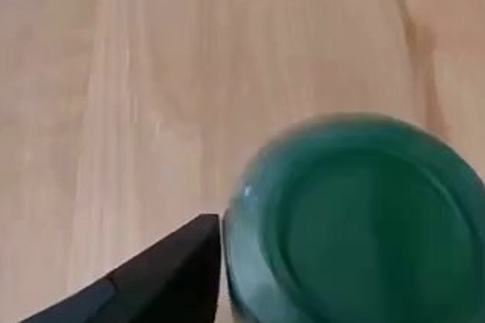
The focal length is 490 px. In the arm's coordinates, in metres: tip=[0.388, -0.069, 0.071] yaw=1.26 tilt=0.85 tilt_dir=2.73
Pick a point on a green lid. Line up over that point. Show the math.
Green lid: pixel (366, 258)
Going straight down, the gripper lands at: (331, 243)
Error right in the picture ~ -0.003 m
Error up in the picture ~ -0.015 m
Picture right, in the arm's axes = (cos(yaw), sin(yaw)) = (cos(1.26), sin(1.26)) = (0.306, 0.952)
Picture up, in the arm's axes = (-sin(yaw), cos(yaw)) = (-0.952, 0.306)
Move = error right * picture right + error up * picture up = -0.003 * (0.306, 0.952) + (-0.015) * (-0.952, 0.306) = (0.013, -0.007) m
New position = tip + move = (0.388, -0.069) + (0.013, -0.007) = (0.401, -0.076) m
Length of the move = sqrt(0.013**2 + (-0.007)**2) = 0.015 m
Lined up to begin with (within 0.02 m)? 0.015 < 0.02, so yes
